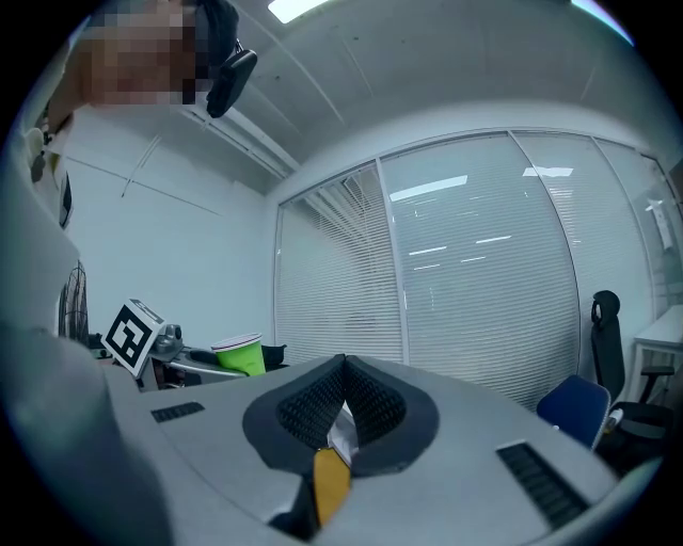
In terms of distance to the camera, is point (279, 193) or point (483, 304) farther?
point (279, 193)

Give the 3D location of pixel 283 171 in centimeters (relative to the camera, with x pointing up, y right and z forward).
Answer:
(121.4, -69.3, 164.8)

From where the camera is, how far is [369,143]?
1.215 m

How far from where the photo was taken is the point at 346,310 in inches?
42.05

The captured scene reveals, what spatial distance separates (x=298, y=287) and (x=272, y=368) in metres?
0.659

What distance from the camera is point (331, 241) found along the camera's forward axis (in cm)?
123.1

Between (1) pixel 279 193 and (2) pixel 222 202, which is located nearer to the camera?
(2) pixel 222 202

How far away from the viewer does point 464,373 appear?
2.159 feet

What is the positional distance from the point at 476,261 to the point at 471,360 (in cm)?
54.1

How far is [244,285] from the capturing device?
1419 mm

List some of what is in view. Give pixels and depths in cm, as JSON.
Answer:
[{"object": "cup", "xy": [240, 355], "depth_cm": 17.0}]

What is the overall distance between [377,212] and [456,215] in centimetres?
51.7

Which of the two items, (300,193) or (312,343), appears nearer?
(312,343)

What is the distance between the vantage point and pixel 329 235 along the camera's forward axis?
1.256m

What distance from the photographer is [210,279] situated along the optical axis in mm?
1170

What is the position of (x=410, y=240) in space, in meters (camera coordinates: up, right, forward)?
(0.206, 0.422, 0.936)

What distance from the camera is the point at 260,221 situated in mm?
1722

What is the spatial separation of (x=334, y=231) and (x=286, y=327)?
911mm
